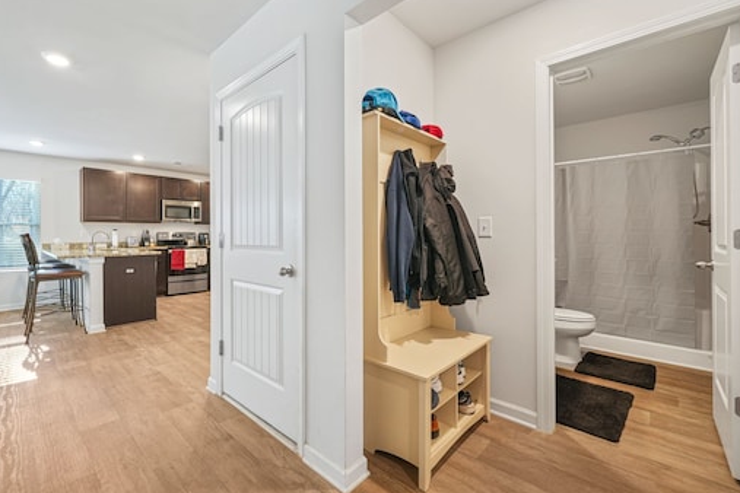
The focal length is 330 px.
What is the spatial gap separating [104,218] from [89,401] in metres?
4.17

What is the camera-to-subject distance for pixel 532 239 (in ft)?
6.40

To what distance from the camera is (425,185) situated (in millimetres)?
1785

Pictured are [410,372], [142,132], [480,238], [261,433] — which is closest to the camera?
[410,372]

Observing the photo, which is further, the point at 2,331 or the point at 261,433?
the point at 2,331

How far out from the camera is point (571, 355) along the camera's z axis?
2.88 meters

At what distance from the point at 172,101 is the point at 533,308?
128 inches

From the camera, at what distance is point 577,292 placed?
11.6ft

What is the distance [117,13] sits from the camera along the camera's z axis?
1.60 m

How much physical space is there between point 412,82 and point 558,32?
0.78 metres

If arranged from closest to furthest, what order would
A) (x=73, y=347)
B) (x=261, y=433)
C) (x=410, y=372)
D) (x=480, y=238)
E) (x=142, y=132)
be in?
(x=410, y=372)
(x=261, y=433)
(x=480, y=238)
(x=73, y=347)
(x=142, y=132)

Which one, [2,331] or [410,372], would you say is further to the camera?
[2,331]

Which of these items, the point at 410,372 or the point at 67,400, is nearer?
the point at 410,372

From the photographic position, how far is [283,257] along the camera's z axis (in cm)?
162

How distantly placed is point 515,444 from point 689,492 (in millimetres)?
619

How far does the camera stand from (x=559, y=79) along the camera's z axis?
269cm

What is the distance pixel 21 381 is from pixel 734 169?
4.29 metres

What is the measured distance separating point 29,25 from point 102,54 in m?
0.38

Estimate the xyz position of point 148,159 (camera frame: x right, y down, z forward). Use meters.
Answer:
(-3.61, -1.41, 4.91)

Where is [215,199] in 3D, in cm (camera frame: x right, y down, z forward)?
(-104, -32, 209)

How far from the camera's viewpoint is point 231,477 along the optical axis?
143 centimetres

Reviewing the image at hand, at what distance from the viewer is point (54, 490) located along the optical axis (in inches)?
49.9

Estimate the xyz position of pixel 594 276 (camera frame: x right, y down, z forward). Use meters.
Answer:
(2.09, 0.27, 3.46)
